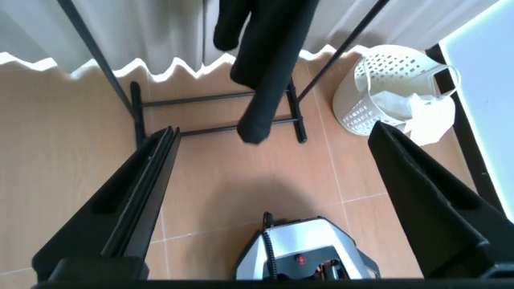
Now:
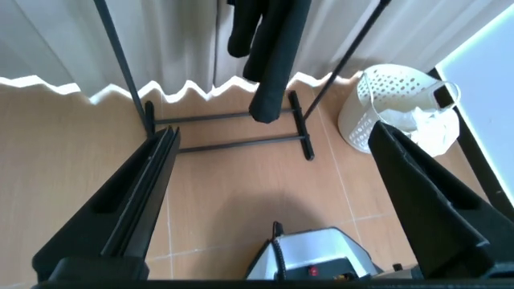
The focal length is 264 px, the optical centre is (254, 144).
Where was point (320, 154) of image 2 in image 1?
[312, 137]
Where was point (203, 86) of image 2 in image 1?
[192, 64]
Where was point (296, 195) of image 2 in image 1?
[287, 179]
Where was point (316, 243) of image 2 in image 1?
[304, 233]
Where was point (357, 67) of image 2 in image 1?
[356, 42]
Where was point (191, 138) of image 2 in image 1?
[181, 122]
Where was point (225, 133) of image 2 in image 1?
[216, 115]
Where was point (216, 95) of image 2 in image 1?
[206, 73]
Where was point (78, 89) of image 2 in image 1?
[55, 64]
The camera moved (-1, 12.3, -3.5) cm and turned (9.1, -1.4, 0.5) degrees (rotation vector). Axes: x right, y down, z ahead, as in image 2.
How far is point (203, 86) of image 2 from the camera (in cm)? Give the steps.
Same point in image 1: (192, 64)
Lens distortion: small
Corrected for the turn = (192, 64) rotated by (-9.1, 1.4, -0.5) degrees = (200, 109)
Disparity in y = 109 − 86 = 23 px
Pixels from centre = 109 − 144 = -35 px
Depth = (focal length × move down − pixels from centre × move ahead) ÷ disparity = (264 × 12.3 − (-35) × (-3.5)) ÷ 23 = (3247.2 − 122.5) ÷ 23 = 3124.7 ÷ 23 = 135.9 cm
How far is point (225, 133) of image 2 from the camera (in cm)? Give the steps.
Same point in image 1: (216, 115)
Lens distortion: small
Corrected for the turn = (216, 115) rotated by (-9.1, 1.4, -0.5) degrees = (223, 157)
Disparity in y = 157 − 133 = 24 px
Pixels from centre = 157 − 144 = 13 px
Depth = (focal length × move down − pixels from centre × move ahead) ÷ disparity = (264 × 12.3 − 13 × (-3.5)) ÷ 24 = (3247.2 − (-45.5)) ÷ 24 = 3292.7 ÷ 24 = 137.2 cm
